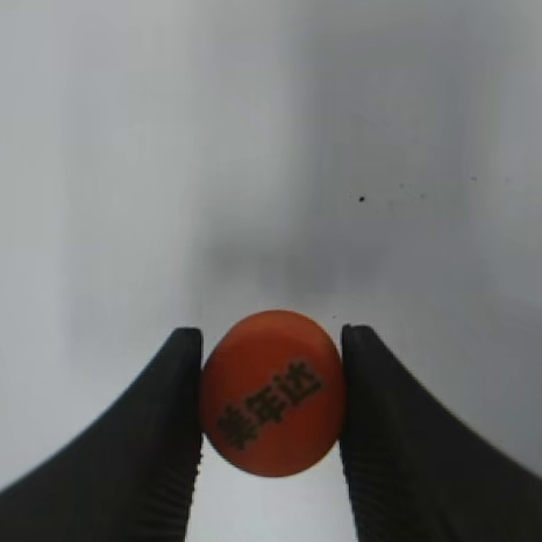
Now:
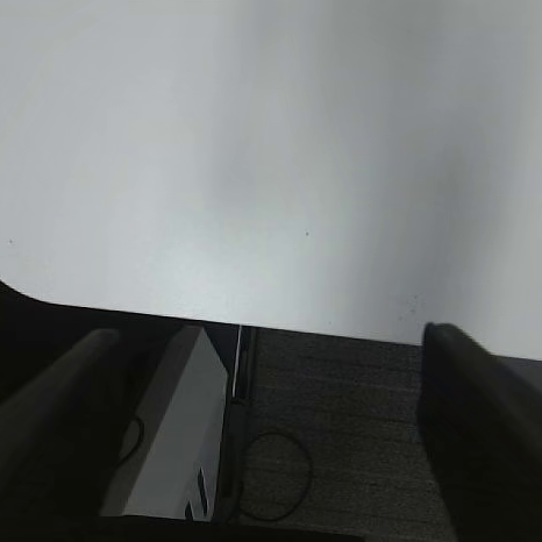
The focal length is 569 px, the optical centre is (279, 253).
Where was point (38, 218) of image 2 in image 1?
out of view
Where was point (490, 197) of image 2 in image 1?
out of view
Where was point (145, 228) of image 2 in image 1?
out of view
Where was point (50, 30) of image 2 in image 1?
out of view
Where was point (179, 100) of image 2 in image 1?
out of view
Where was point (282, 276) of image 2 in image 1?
out of view
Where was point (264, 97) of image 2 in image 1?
out of view
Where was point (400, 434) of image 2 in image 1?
out of view
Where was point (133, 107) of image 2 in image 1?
out of view
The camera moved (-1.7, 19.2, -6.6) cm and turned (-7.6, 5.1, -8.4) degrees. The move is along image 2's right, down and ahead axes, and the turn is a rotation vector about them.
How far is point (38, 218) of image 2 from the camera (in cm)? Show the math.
In image 1: out of view, so can't triangulate
Depth ≈ 25.3 cm
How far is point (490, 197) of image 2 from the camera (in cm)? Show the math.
In image 1: out of view, so can't triangulate
Depth ≈ 24.8 cm
